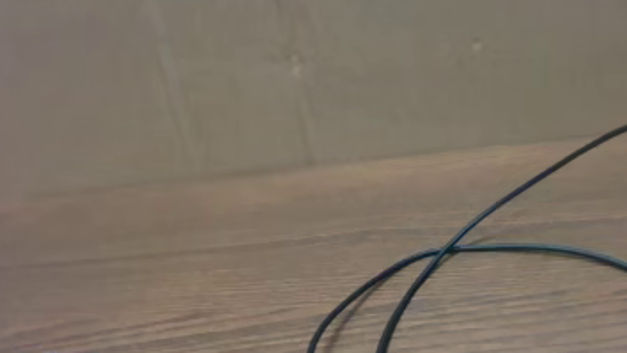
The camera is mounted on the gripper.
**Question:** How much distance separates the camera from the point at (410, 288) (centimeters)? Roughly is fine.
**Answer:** 41 centimeters

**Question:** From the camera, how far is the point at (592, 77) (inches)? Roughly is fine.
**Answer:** 22 inches

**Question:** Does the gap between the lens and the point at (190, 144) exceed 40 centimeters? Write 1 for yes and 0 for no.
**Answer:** 1

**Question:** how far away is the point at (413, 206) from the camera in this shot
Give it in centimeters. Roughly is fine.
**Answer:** 53 centimeters

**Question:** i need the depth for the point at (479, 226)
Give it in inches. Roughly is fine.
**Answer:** 18 inches

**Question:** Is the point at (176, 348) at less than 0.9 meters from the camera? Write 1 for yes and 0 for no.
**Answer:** 1

